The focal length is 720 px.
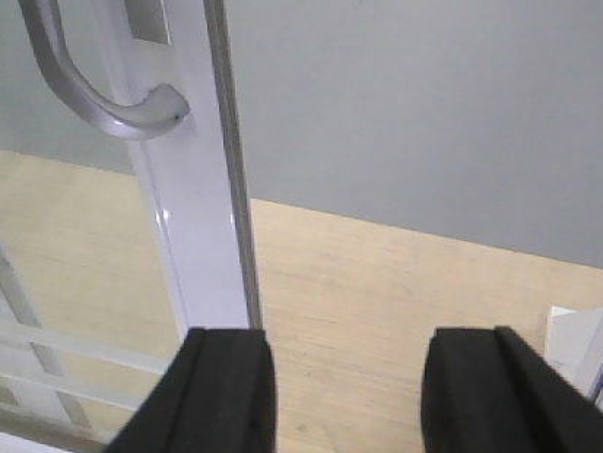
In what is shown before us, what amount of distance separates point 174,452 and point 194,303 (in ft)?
1.993

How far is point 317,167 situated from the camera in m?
1.557

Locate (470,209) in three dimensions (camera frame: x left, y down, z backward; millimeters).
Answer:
(-344, -33, -1454)

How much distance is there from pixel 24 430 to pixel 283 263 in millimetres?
505

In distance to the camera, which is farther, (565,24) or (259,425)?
(565,24)

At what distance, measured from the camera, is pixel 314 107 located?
169.9cm

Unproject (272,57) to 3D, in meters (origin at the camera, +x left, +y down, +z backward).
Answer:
(0.074, -0.430, -1.842)

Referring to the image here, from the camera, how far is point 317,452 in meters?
1.125

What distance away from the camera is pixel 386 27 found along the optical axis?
192.2 cm

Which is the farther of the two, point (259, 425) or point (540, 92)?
point (540, 92)

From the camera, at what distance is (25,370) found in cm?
92.7

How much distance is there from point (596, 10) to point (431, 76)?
0.573m

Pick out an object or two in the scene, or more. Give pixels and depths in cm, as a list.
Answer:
- handle (60, 50): 41.0 cm

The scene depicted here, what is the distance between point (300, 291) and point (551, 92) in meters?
0.844

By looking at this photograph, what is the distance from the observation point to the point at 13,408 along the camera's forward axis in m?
1.072

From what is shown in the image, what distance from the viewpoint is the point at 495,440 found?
0.291 feet

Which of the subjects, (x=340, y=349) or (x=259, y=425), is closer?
(x=259, y=425)

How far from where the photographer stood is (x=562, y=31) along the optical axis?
6.189 feet
